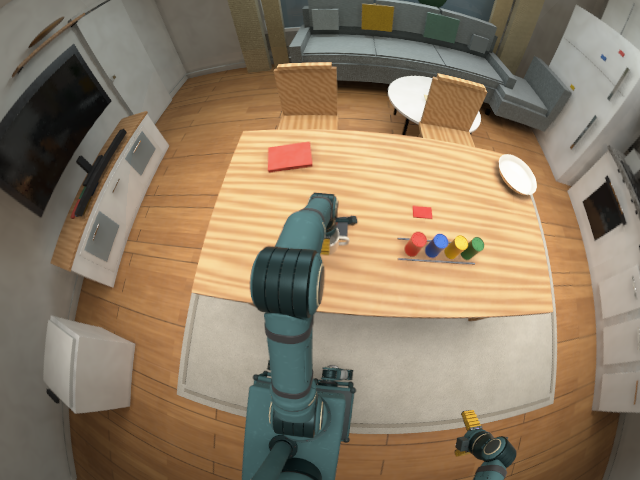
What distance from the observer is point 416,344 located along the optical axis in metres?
1.478

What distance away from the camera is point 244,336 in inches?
62.00

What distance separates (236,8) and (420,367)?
4.157 metres

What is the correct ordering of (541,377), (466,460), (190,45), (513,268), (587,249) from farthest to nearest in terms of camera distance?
(190,45)
(587,249)
(541,377)
(466,460)
(513,268)

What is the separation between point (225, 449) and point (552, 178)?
419.8cm

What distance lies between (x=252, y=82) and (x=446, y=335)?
11.894ft

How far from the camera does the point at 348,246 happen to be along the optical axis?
994 mm

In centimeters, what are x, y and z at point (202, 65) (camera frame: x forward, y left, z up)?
(304.2, 193.1, 286.8)

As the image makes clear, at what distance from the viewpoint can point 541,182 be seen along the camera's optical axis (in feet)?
6.409

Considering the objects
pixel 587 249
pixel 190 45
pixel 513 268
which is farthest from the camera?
pixel 190 45

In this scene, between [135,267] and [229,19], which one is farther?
[229,19]

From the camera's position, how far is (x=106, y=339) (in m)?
1.279

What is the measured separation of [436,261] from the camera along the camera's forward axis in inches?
36.88

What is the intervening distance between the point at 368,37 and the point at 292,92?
5.714ft

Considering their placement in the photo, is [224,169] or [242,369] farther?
[224,169]

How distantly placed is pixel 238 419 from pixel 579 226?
12.497ft

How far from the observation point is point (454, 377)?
4.437 feet

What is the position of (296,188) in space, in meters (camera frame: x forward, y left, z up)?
(1.123, 0.108, 0.238)

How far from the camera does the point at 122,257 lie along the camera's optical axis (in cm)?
191.0

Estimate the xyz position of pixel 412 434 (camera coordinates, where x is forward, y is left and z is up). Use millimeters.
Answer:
(1235, -628, -1321)

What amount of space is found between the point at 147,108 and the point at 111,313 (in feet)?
8.712

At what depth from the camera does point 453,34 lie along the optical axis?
1.907m
